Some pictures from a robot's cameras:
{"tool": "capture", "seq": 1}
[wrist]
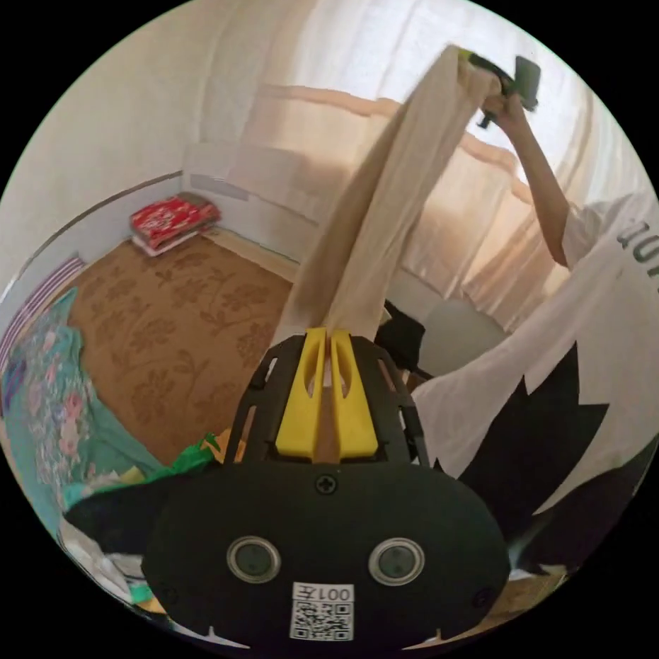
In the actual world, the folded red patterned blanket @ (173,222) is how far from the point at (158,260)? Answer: about 284 millimeters
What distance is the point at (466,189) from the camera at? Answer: about 619 millimeters
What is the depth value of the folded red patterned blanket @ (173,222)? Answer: about 977 millimeters
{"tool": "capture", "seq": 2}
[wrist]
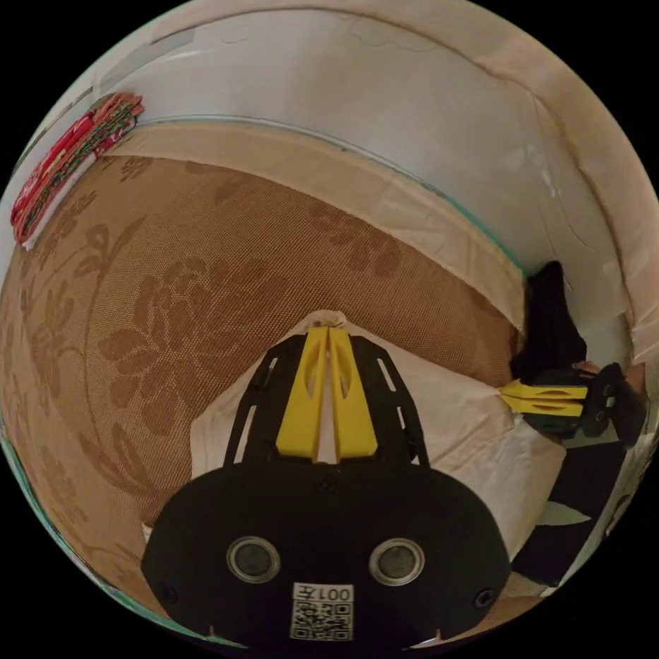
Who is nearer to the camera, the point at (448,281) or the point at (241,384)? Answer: the point at (241,384)
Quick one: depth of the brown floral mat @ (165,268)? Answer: about 185 millimeters
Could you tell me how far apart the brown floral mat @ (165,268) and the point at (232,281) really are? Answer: about 94 millimeters
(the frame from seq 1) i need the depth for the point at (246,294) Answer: about 947 millimeters
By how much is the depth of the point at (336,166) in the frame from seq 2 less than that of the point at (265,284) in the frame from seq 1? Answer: 740 millimeters
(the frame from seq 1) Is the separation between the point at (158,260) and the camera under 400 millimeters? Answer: nope
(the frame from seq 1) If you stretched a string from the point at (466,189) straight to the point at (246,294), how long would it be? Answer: about 1153 millimeters
